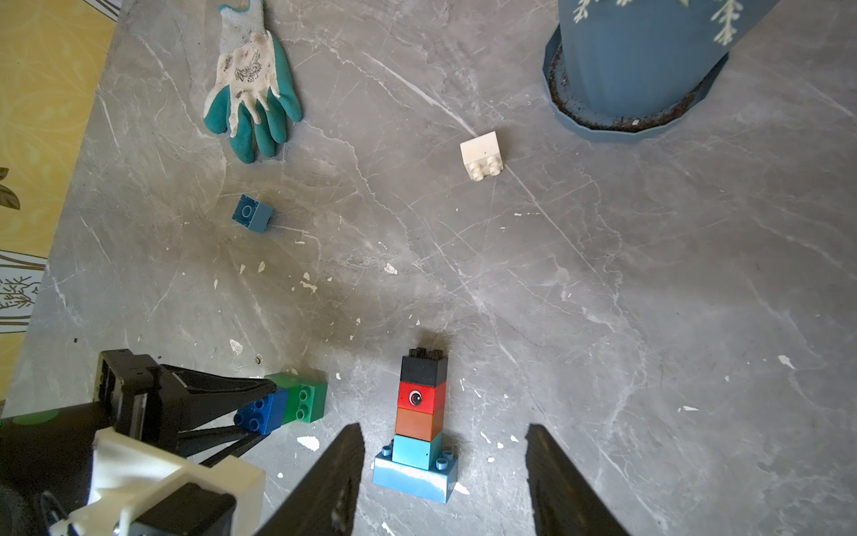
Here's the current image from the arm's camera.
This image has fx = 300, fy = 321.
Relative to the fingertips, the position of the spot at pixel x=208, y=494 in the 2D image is lower.
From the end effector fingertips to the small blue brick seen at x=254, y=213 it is 34.3 cm.
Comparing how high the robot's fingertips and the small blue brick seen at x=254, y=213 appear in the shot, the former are lower.
